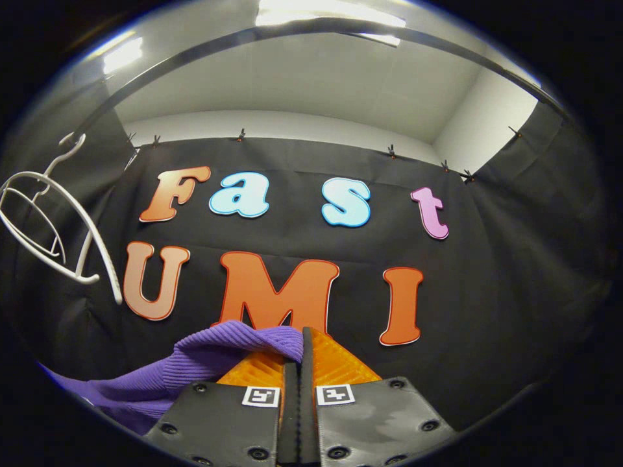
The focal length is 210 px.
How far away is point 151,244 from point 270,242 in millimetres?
527

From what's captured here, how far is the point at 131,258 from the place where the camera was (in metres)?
0.637

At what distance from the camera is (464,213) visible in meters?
0.871

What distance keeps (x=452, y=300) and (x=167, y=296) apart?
3.499ft

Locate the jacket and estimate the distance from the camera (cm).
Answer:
[189, 373], 9.2 cm

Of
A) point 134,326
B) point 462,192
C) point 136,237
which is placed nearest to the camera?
point 134,326

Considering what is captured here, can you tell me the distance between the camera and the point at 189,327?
0.528m

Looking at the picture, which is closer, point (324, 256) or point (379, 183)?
point (324, 256)

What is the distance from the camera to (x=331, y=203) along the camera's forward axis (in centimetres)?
81.5

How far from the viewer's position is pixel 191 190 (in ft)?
2.774

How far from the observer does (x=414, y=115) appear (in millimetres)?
1743

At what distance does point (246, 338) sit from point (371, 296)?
591 mm

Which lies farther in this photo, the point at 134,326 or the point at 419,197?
the point at 419,197

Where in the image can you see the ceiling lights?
(326,13)

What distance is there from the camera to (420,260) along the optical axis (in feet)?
2.336

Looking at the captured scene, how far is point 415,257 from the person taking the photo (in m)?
0.717

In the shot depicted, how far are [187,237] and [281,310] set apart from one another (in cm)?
48.8

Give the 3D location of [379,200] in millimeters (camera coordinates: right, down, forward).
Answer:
(292, -162, 849)

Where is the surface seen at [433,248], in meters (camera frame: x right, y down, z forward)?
(0.505, 0.064, 0.748)
